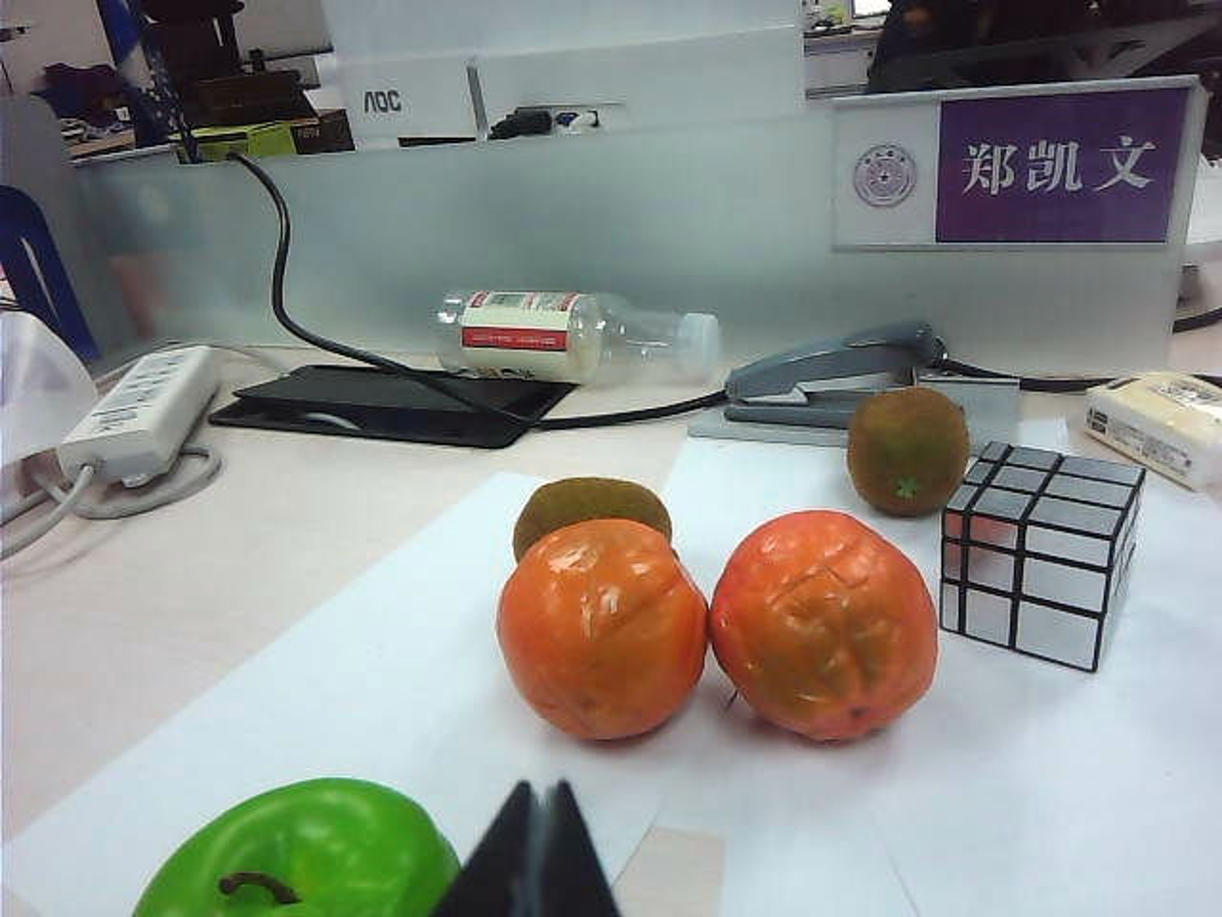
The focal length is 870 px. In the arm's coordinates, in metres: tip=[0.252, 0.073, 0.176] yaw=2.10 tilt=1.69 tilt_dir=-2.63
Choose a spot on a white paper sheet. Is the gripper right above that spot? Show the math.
White paper sheet: at (1070, 763)
Going straight down, the gripper lands: below the image
Offset right in the image ≈ 0.132 m
Offset up in the image ≈ 0.146 m
Image right, in the arm's axes = (cos(yaw), sin(yaw)) = (cos(2.10), sin(2.10)) = (-0.505, 0.863)
Image up, in the arm's axes = (-sin(yaw), cos(yaw)) = (-0.863, -0.505)
Move = offset right × image right + offset up × image up = 0.132 × (-0.505, 0.863) + 0.146 × (-0.863, -0.505) = (-0.193, 0.040) m
Target = tip + move = (0.252, 0.073) + (-0.193, 0.040) = (0.059, 0.113) m
Length of the move = √((-0.193)² + 0.040²) = 0.197 m
Lined up (within 0.02 m)? 0.197 ≥ 0.02, so no
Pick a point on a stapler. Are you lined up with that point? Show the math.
Stapler: at (841, 369)
Going straight down, the gripper lands: below the image
Offset right in the image ≈ 0.114 m
Offset up in the image ≈ 0.403 m
Image right, in the arm's axes = (cos(yaw), sin(yaw)) = (cos(2.10), sin(2.10)) = (-0.505, 0.863)
Image up, in the arm's axes = (-sin(yaw), cos(yaw)) = (-0.863, -0.505)
Move = offset right × image right + offset up × image up = 0.114 × (-0.505, 0.863) + 0.403 × (-0.863, -0.505) = (-0.405, -0.105) m
Target = tip + move = (0.252, 0.073) + (-0.405, -0.105) = (-0.153, -0.032) m
Length of the move = √((-0.405)² + (-0.105)²) = 0.418 m
Lined up (within 0.02 m)? 0.418 ≥ 0.02, so no
